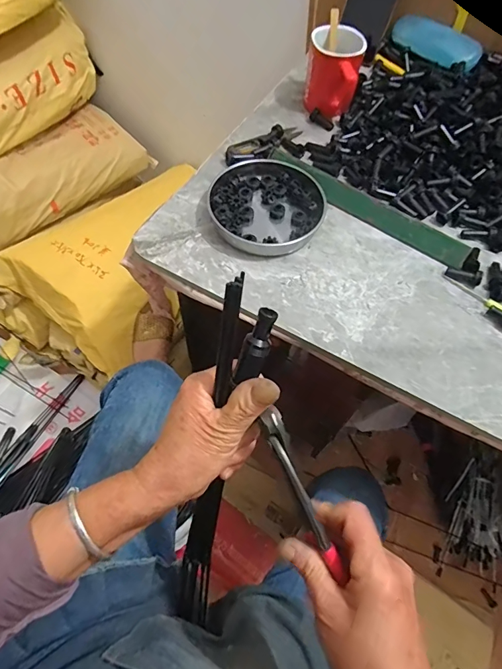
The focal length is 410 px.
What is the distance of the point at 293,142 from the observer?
58.8 cm

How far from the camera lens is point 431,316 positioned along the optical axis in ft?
1.490

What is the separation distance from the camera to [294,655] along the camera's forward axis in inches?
17.58

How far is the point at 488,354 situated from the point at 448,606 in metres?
0.928

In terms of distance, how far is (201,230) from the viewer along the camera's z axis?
1.648ft

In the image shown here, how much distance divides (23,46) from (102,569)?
3.697 ft

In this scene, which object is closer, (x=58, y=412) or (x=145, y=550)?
(x=145, y=550)

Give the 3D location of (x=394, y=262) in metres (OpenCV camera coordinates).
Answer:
(0.173, -0.087, 0.490)

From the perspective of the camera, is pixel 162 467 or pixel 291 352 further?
pixel 291 352

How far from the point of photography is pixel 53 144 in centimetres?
105.8

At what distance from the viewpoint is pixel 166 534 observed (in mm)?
509

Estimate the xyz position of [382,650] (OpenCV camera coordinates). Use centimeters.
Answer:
(7.7, 18.4, 23.7)

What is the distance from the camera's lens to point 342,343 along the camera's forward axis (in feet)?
1.417

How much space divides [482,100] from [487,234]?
0.228m

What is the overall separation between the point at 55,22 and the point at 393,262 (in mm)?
1120

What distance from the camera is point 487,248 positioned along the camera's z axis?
504mm

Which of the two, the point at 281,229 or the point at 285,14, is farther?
the point at 285,14

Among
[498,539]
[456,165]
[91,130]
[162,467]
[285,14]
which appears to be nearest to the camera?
[162,467]

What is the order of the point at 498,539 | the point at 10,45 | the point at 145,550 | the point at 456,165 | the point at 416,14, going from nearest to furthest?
the point at 145,550
the point at 456,165
the point at 416,14
the point at 10,45
the point at 498,539

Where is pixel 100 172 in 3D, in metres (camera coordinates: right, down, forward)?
(-0.421, -0.455, 1.141)

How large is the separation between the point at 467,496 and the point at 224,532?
2.176 ft

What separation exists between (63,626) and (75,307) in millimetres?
706

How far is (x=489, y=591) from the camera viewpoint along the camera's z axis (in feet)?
3.328
